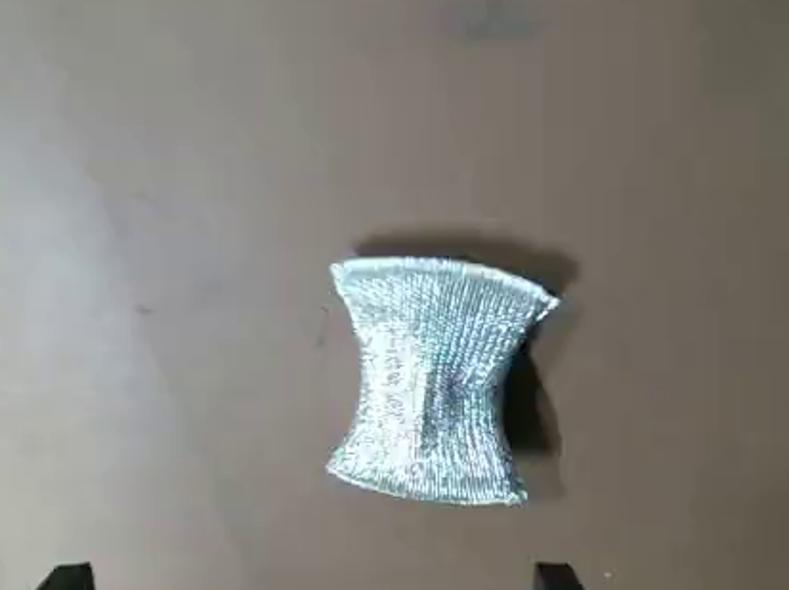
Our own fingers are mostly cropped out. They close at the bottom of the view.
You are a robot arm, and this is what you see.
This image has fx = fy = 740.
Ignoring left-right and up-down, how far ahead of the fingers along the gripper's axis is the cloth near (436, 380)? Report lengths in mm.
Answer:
182 mm ahead.
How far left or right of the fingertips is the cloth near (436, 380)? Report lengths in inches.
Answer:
1.6 in right.
